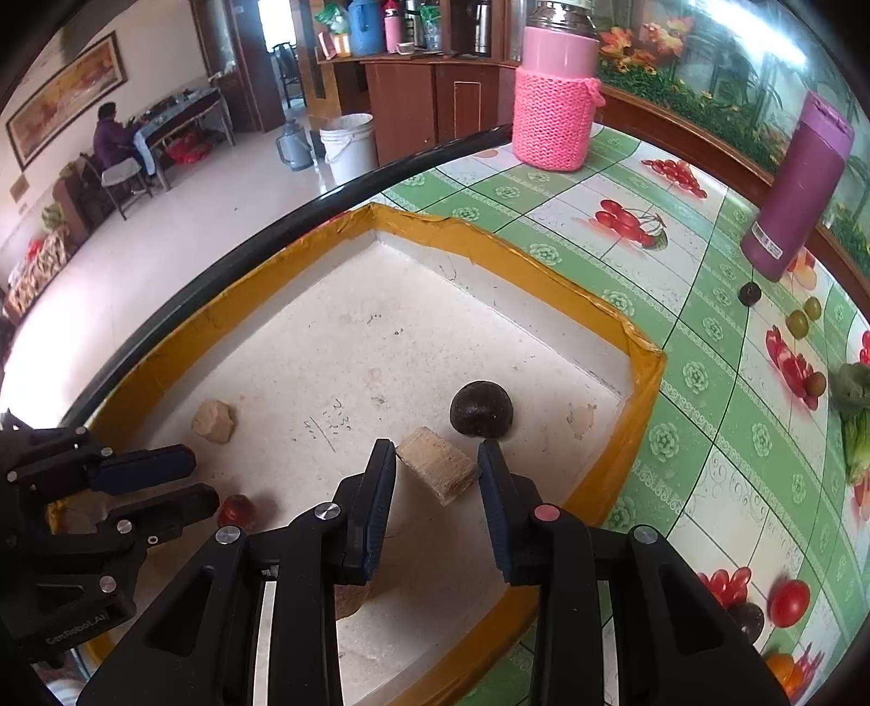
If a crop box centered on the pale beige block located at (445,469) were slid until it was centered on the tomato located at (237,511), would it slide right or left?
left

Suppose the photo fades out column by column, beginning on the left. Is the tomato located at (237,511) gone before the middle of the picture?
yes

